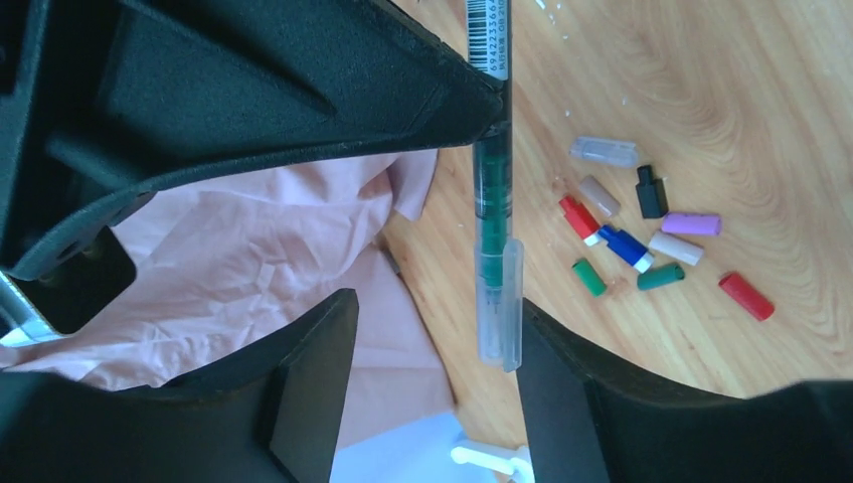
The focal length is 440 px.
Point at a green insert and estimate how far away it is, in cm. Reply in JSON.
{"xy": [581, 267], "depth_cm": 34.2}
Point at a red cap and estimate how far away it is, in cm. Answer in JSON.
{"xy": [735, 286], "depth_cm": 25.9}
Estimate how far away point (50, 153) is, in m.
0.090
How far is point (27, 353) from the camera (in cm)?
29.9
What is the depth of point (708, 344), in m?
0.302
